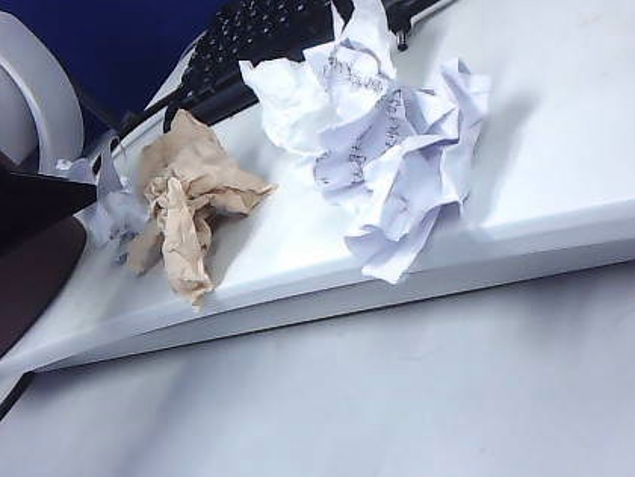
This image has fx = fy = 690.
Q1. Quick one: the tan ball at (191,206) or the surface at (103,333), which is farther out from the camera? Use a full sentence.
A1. In terms of distance to the camera, between the surface at (103,333) and the tan ball at (191,206) the larger belongs to the surface at (103,333).

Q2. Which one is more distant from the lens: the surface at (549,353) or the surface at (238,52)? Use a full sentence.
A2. Of the surface at (549,353) and the surface at (238,52), the more distant from the viewpoint is the surface at (238,52).

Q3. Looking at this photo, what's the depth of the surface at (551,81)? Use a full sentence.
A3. The camera's distance to the surface at (551,81) comes out to 10.3 inches.

